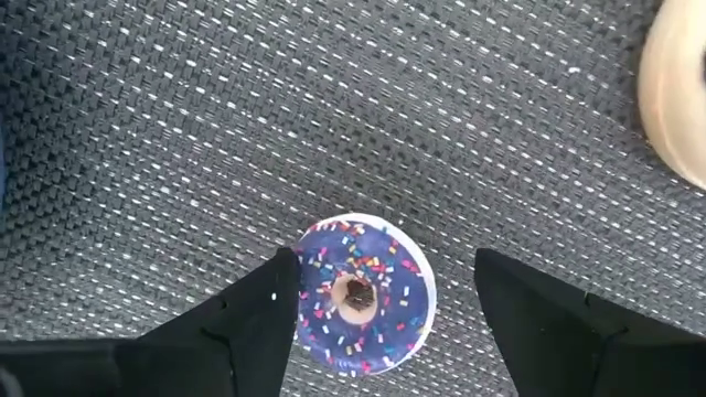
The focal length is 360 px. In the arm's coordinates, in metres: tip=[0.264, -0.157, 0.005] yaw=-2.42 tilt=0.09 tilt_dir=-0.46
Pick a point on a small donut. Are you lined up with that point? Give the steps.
Small donut: at (368, 288)
Going straight down, the gripper lands at: (390, 264)
Offset right in the image ≈ -0.007 m
Offset up in the image ≈ -0.002 m
Image right, in the arm's axes = (cos(yaw), sin(yaw)) = (cos(-2.42), sin(-2.42)) = (-0.751, -0.661)
Image up, in the arm's axes = (-sin(yaw), cos(yaw)) = (0.661, -0.751)
Move = offset right × image right + offset up × image up = -0.007 × (-0.751, -0.661) + (-0.002) × (0.661, -0.751) = (0.004, 0.006) m
Goal = tip + move = (0.264, -0.157) + (0.004, 0.006) = (0.268, -0.151) m
Distance to move = √(0.004² + 0.006²) = 0.007 m
Lined up (within 0.02 m)? 0.007 < 0.02, so yes
